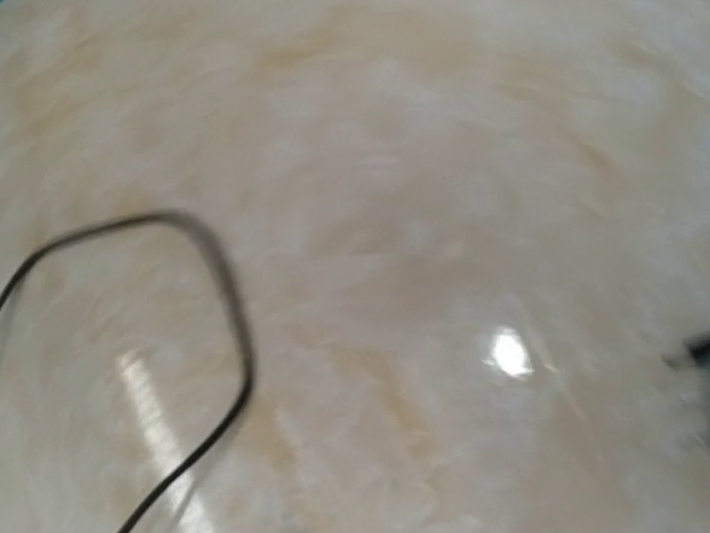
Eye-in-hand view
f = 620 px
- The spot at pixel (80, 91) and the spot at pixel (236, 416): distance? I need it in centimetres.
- The direct distance between the spot at pixel (80, 91) and the spot at pixel (236, 416) works out to 19.6 centimetres.
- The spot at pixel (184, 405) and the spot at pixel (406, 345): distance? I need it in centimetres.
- The direct distance between the spot at pixel (184, 405) and the spot at pixel (406, 345) works out to 9.5 centimetres.
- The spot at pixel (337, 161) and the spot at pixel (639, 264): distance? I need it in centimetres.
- The direct distance between the spot at pixel (337, 161) and the spot at pixel (639, 264) works out to 13.5 centimetres.
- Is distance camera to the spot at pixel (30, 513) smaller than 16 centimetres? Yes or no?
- no
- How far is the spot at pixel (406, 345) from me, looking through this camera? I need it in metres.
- Along the camera's viewing axis, the spot at pixel (406, 345) is 0.241 metres out.
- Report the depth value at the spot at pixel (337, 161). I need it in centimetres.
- Relative to the camera, the spot at pixel (337, 161) sits at a depth of 27.0 centimetres.
